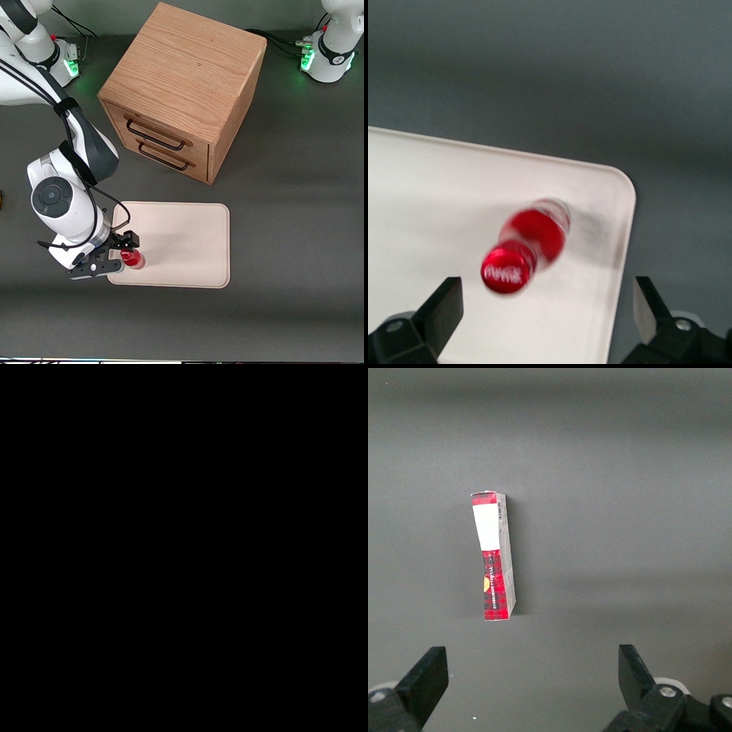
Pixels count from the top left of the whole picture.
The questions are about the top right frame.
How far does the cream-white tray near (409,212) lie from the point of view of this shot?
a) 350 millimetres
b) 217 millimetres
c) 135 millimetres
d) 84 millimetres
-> a
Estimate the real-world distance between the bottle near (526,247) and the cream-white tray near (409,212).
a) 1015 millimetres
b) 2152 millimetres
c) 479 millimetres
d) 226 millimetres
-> d
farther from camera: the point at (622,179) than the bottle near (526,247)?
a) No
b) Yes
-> b
